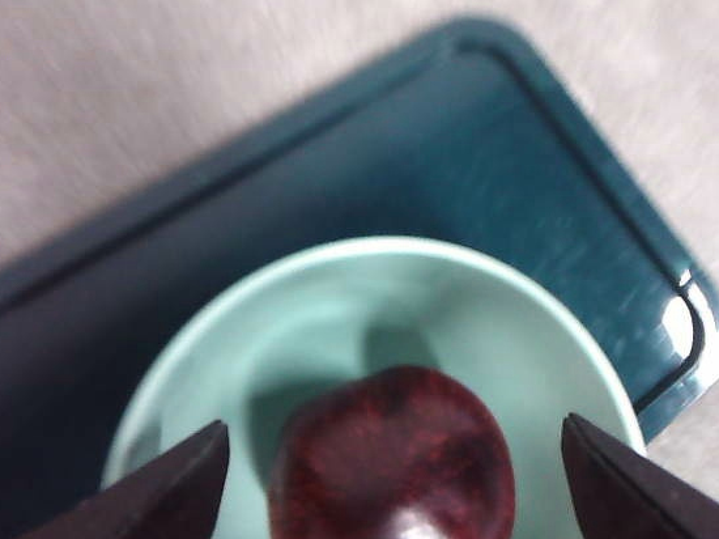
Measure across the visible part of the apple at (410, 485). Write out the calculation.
Actual span ≈ 6.0 cm
Endpoints: (269, 485), (514, 485)
Apparent span = 514 - 269 = 245 px
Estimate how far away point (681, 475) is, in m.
0.209
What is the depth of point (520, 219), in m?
0.215
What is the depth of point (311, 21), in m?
0.218
